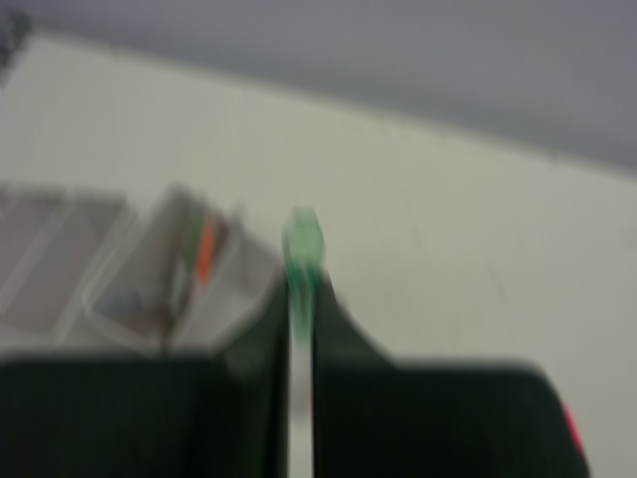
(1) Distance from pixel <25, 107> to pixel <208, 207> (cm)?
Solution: 30.7
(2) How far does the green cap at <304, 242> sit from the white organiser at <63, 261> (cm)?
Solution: 21.2
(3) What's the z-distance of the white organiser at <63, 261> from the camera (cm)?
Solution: 26.0
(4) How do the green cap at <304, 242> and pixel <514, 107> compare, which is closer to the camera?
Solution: green cap at <304, 242>
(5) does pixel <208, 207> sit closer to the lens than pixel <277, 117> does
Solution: yes
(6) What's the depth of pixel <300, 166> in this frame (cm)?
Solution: 43.0
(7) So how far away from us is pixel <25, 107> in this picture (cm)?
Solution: 40.3
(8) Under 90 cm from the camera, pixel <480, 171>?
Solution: yes
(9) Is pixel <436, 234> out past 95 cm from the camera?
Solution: no
